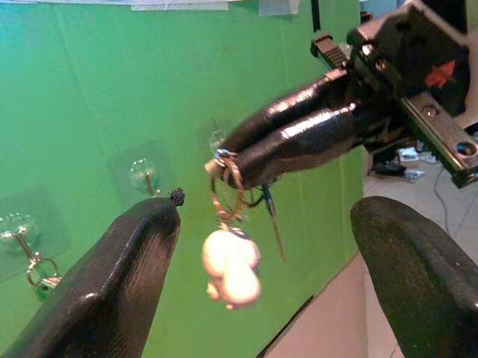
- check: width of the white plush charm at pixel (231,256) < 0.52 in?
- Nope
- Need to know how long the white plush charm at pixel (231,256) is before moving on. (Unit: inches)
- 1.4 in
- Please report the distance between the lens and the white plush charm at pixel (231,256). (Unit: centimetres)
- 13.7 cm
